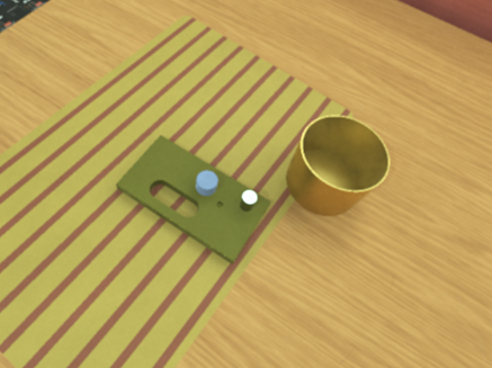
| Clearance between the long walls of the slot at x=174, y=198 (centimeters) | 2.1 |
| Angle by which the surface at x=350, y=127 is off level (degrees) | 88 |
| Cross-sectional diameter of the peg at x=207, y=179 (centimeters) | 2.1 |
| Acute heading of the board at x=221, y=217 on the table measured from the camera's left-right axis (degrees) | 30 |
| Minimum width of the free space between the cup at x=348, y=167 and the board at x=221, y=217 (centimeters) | 2.8 |
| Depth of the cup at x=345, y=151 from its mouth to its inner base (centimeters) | 5.9 |
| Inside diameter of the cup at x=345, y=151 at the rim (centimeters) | 8.4 |
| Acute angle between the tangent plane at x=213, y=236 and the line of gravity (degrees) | 90 |
